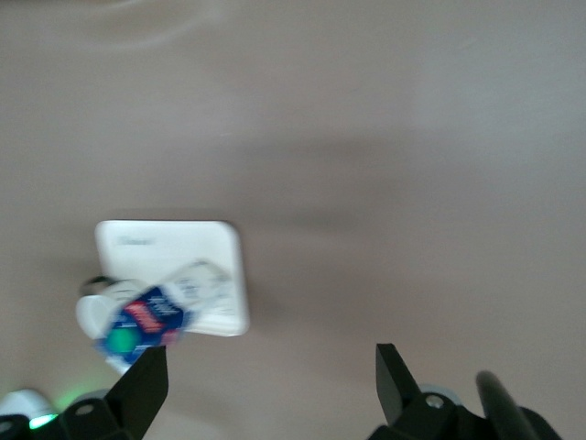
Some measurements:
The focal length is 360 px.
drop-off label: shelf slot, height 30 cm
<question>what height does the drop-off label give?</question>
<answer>30 cm</answer>
<question>Would you say the point at [183, 256] sits under 110 centimeters away from the camera?</question>
<answer>Yes.</answer>
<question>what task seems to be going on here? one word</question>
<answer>grasping</answer>
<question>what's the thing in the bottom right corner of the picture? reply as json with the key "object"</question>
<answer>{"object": "black gripper finger"}</answer>
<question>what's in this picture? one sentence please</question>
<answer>a blurry view of a plain greyish-beige surface with a white rounded rectangular object and a blue, red and white item lying over its corner, plus black gripper parts along the bottom edge.</answer>
